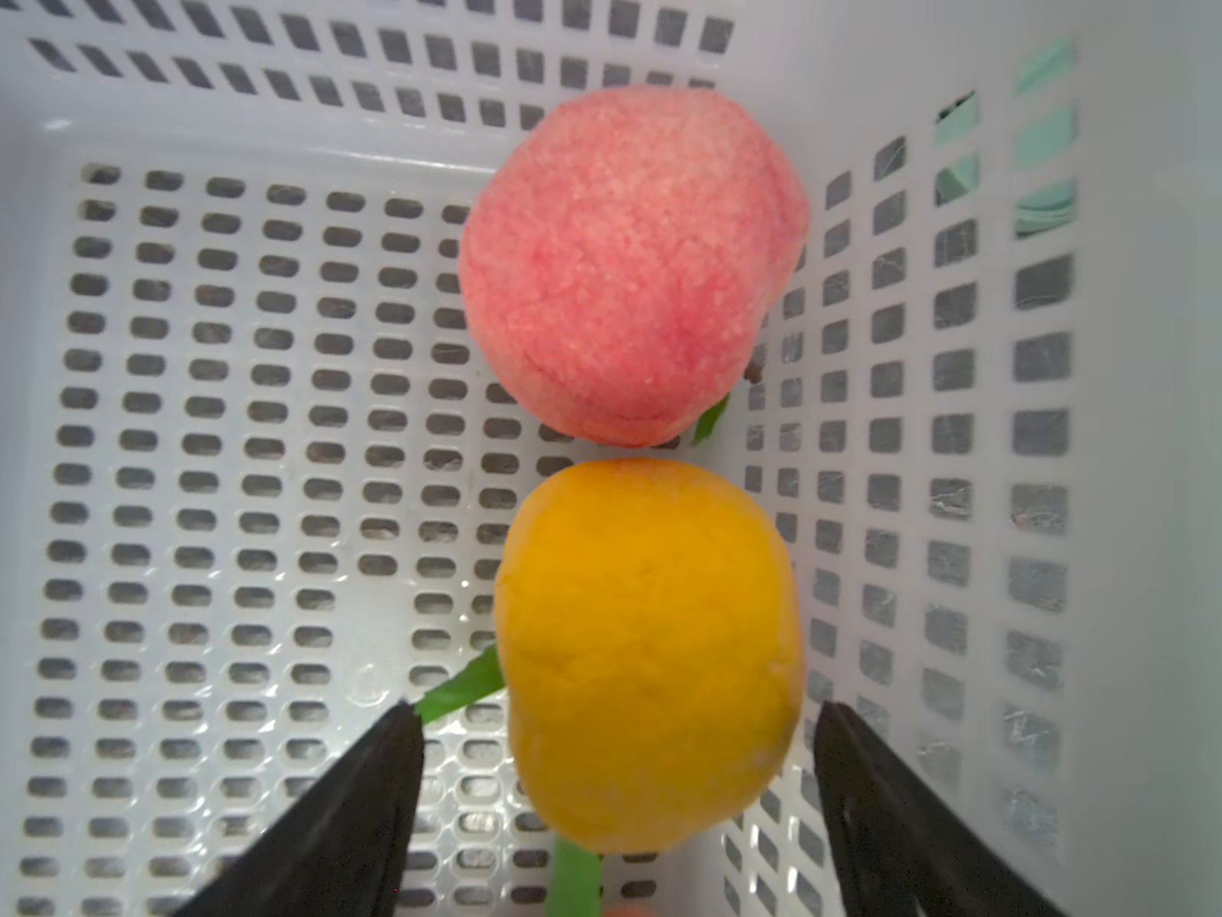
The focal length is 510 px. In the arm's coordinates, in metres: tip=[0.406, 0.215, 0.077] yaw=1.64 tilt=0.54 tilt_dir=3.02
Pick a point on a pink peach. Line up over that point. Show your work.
Pink peach: at (632, 263)
Spot straight below the gripper: (618, 738)
Error right in the image ~ 0.000 m
Error up in the image ~ 0.079 m
Image right, in the arm's axes = (cos(yaw), sin(yaw)) = (cos(1.64), sin(1.64)) = (-0.069, 0.998)
Image up, in the arm's axes = (-sin(yaw), cos(yaw)) = (-0.998, -0.069)
Move = error right * image right + error up * image up = 0.000 * (-0.069, 0.998) + 0.079 * (-0.998, -0.069) = (-0.079, -0.005) m
Goal = tip + move = (0.406, 0.215) + (-0.079, -0.005) = (0.327, 0.210) m
Length of the move = sqrt((-0.079)**2 + (-0.005)**2) = 0.079 m
Already lined up (within 0.02 m)? 0.079 >= 0.02, so no
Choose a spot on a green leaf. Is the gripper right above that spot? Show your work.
Green leaf: at (462, 686)
Spot straight below the gripper: (618, 738)
Error right in the image ~ -0.035 m
Error up in the image ~ -0.005 m (measured in the arm's xy plane; from this camera angle, the point appears above the landing spot)
Image right, in the arm's axes = (cos(yaw), sin(yaw)) = (cos(1.64), sin(1.64)) = (-0.069, 0.998)
Image up, in the arm's axes = (-sin(yaw), cos(yaw)) = (-0.998, -0.069)
Move = error right * image right + error up * image up = -0.035 * (-0.069, 0.998) + (-0.005) * (-0.998, -0.069) = (0.007, -0.035) m
Goal = tip + move = (0.406, 0.215) + (0.007, -0.035) = (0.413, 0.180) m
Length of the move = sqrt(0.007**2 + (-0.035)**2) = 0.036 m
Lined up (within 0.02 m)? 0.036 >= 0.02, so no
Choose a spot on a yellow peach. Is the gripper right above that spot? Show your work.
Yellow peach: at (648, 659)
Spot straight below the gripper: (618, 738)
Error right in the image ~ 0.004 m
Error up in the image ~ 0.016 m
Image right, in the arm's axes = (cos(yaw), sin(yaw)) = (cos(1.64), sin(1.64)) = (-0.069, 0.998)
Image up, in the arm's axes = (-sin(yaw), cos(yaw)) = (-0.998, -0.069)
Move = error right * image right + error up * image up = 0.004 * (-0.069, 0.998) + 0.016 * (-0.998, -0.069) = (-0.016, 0.003) m
Goal = tip + move = (0.406, 0.215) + (-0.016, 0.003) = (0.390, 0.218) m
Length of the move = sqrt((-0.016)**2 + 0.003**2) = 0.016 m
Lined up (within 0.02 m)? 0.016 < 0.02, so yes
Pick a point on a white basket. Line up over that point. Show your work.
White basket: at (1164, 397)
Spot straight below the gripper: (618, 738)
Error right in the image ~ 0.063 m
Error up in the image ~ 0.055 m
Image right, in the arm's axes = (cos(yaw), sin(yaw)) = (cos(1.64), sin(1.64)) = (-0.069, 0.998)
Image up, in the arm's axes = (-sin(yaw), cos(yaw)) = (-0.998, -0.069)
Move = error right * image right + error up * image up = 0.063 * (-0.069, 0.998) + 0.055 * (-0.998, -0.069) = (-0.059, 0.059) m
Goal = tip + move = (0.406, 0.215) + (-0.059, 0.059) = (0.347, 0.274) m
Length of the move = sqrt((-0.059)**2 + 0.059**2) = 0.083 m
Already lined up (within 0.02 m)? 0.083 >= 0.02, so no
